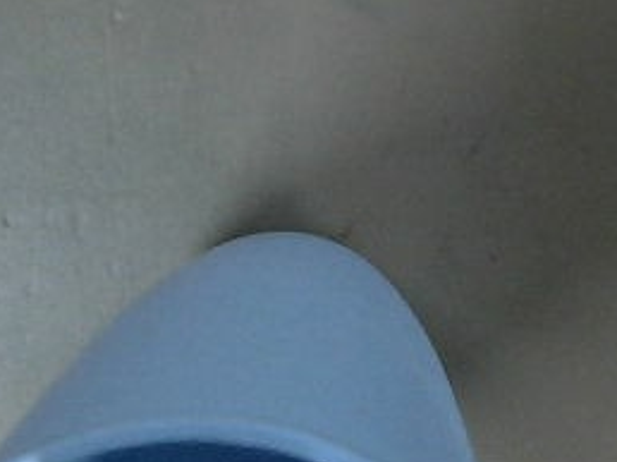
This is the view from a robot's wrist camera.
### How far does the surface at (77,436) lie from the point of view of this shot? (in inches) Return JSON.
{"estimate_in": 5.9}

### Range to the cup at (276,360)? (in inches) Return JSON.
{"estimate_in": 6.4}

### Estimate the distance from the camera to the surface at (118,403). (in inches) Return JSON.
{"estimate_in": 6.1}

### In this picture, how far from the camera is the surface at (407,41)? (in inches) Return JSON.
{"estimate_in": 8.6}

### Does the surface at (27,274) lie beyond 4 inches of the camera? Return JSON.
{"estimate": true}

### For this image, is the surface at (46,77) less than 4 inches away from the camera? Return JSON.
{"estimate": false}

